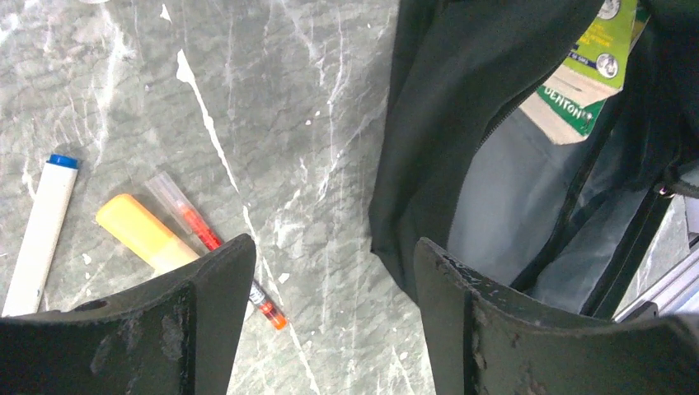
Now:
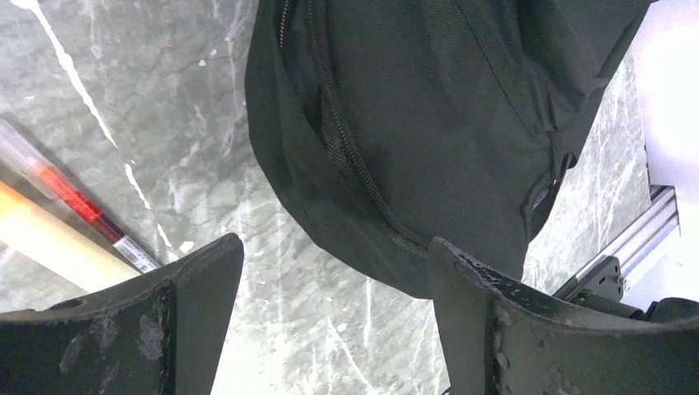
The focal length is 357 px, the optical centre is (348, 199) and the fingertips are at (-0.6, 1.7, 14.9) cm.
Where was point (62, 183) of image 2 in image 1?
[199, 222]
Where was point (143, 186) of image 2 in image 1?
[255, 225]
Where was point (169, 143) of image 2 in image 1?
[277, 189]
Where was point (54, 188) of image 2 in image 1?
[193, 226]
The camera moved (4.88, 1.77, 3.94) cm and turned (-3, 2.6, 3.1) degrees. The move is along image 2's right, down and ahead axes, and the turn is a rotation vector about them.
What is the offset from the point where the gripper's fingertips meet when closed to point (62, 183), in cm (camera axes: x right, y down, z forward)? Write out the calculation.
In image 1: (199, 222)
Lens distortion: small
Without the rotation = (199, 222) rotated by (3, -2.6, -3.1) degrees = (181, 212)
Disparity in x = 181 - 62 = 119 px
Pixels from centre = 181 - 348 = -167 px
Depth = (focal length · move right - pixels from centre · move ahead) / disparity = (357 · 4.88 - (-167) · 3.94) / 119 = (1742.16 - (-657.98)) / 119 = 2400.14 / 119 = 20.2 cm
Right of the camera ≈ -16.4 cm
Down from the camera ≈ -1.0 cm
From the fingertips = (right, down, depth) - fingertips = (-16.4, -1.0, 20.2) - (-0.6, 1.7, 14.9) = (-15.8, -2.7, 5.3) cm
If I closed now, would that point be between the fingertips? no
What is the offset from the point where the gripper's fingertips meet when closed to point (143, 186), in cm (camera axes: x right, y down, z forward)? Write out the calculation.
In image 1: (255, 225)
Lens distortion: small
Without the rotation = (255, 225) rotated by (3, -2.6, -3.1) degrees = (239, 212)
Disparity in x = 239 - 143 = 96 px
Pixels from centre = 239 - 348 = -109 px
Depth = (focal length · move right - pixels from centre · move ahead) / disparity = (357 · 4.88 - (-109) · 3.94) / 96 = (1742.16 - (-429.46)) / 96 = 2171.62 / 96 = 22.6 cm
Right of the camera = (x - centre x) · depth / focal length = (143 - 348) · 22.6 / 357 = -13.0 cm
Down from the camera = (y - centre y) · depth / focal length = (186 - 199) · 22.6 / 357 = -0.8 cm
From the fingertips = (right, down, depth) - fingertips = (-13.0, -0.8, 22.6) - (-0.6, 1.7, 14.9) = (-12.4, -2.5, 7.7) cm
If I closed now, would that point be between the fingertips? no
